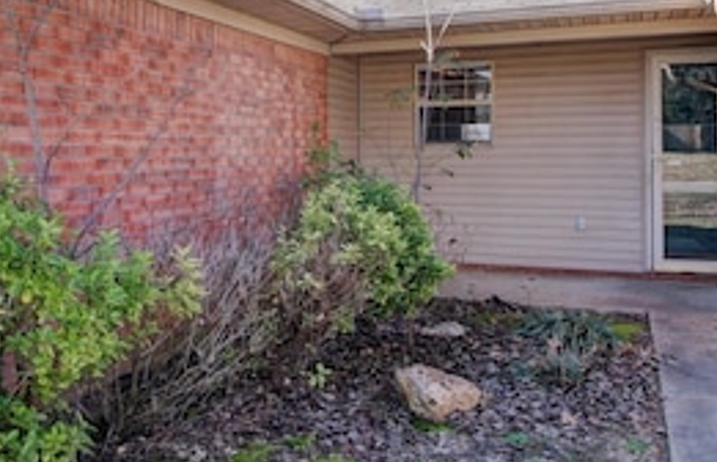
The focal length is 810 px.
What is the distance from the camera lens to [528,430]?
15.3 feet

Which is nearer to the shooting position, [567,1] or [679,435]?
[679,435]

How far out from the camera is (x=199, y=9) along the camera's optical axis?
20.6 ft

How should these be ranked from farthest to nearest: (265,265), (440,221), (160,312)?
(440,221)
(265,265)
(160,312)

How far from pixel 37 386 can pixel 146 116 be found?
293cm

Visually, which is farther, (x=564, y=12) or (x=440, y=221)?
(x=440, y=221)

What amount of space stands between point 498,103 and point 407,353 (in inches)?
172

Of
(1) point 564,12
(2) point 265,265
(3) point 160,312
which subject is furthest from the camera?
(1) point 564,12

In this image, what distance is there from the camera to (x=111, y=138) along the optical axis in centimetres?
524

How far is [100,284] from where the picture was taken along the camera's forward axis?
3137 mm

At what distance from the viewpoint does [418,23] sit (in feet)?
26.3

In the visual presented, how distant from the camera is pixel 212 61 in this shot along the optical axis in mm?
6599

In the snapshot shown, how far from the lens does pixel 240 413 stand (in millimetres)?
4650

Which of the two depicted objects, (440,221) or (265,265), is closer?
(265,265)

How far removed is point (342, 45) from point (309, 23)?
1.25 m

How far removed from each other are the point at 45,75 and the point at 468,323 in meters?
3.97

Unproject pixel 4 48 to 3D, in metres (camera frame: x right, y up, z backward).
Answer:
(-1.95, 1.00, -4.17)

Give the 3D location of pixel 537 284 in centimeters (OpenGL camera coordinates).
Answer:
(182, -52, -873)

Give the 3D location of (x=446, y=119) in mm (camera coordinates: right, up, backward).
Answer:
(1011, 1354, -9657)

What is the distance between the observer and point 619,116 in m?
9.01

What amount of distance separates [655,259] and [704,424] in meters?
4.60

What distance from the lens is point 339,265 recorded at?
17.6 ft

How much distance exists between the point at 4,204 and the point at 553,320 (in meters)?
4.72
